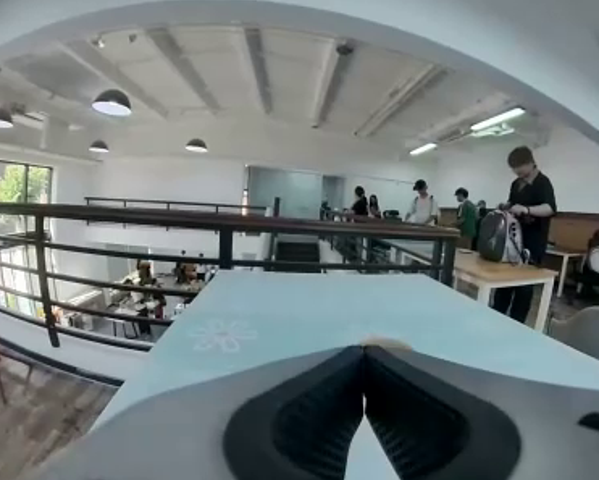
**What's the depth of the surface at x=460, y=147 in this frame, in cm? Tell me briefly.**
The camera is separated from the surface at x=460, y=147 by 489.6 cm.

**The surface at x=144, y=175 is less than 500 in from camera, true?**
Yes

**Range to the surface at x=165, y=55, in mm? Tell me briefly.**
From the lens, the surface at x=165, y=55 is about 3432 mm away.

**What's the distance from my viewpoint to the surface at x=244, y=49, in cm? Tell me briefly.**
The surface at x=244, y=49 appears at a camera distance of 344.9 cm.

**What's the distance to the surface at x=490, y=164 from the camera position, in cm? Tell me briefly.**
The depth of the surface at x=490, y=164 is 431.6 cm.

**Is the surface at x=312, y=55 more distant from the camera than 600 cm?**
No

